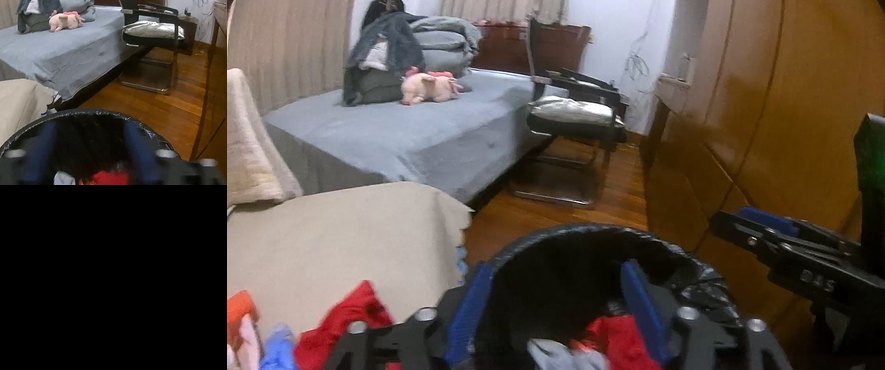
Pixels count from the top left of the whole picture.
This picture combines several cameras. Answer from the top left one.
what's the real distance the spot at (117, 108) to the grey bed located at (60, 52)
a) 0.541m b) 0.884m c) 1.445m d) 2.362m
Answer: a) 0.541m
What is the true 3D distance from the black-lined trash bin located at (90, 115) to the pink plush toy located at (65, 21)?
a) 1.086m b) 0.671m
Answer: a) 1.086m
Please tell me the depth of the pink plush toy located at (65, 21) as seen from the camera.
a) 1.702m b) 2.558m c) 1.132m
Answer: c) 1.132m
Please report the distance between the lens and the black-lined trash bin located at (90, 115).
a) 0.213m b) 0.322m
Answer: b) 0.322m
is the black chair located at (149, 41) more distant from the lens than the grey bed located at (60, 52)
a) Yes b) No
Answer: a) Yes
